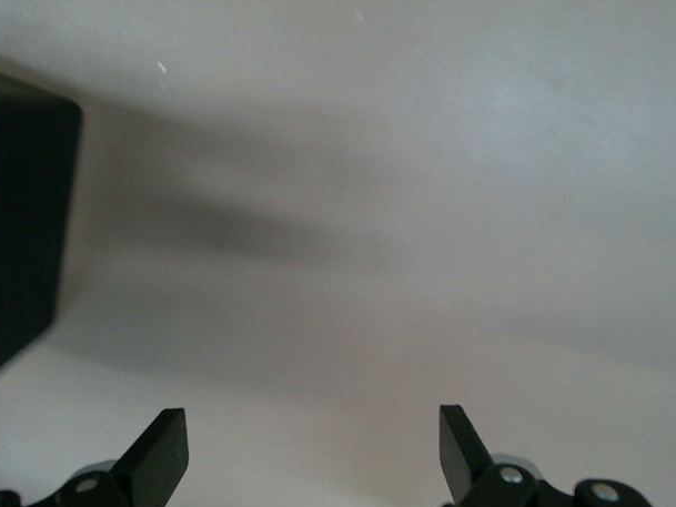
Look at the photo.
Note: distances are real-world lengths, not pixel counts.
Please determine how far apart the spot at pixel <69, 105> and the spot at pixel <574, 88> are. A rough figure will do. 38 cm
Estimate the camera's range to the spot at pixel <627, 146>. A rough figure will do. 32 cm
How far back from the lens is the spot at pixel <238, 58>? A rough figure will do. 32 cm
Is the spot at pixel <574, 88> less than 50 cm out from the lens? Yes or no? yes
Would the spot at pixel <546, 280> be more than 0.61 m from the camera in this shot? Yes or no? no
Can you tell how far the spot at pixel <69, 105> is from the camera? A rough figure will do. 33 cm
